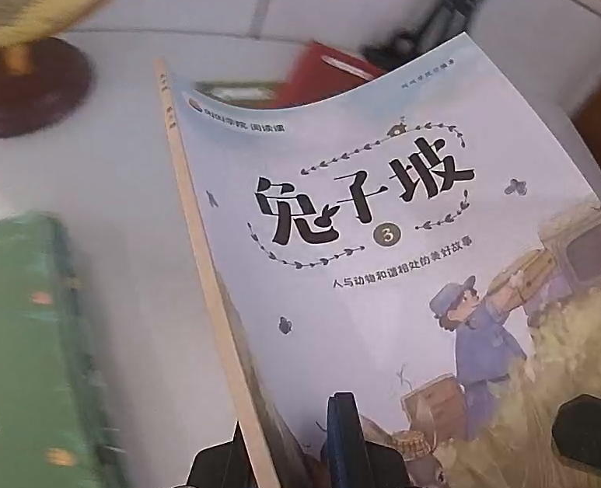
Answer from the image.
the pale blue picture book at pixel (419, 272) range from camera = 169 mm
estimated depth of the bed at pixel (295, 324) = bed not visible
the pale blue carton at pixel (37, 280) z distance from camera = no pale blue carton visible
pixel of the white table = (127, 171)
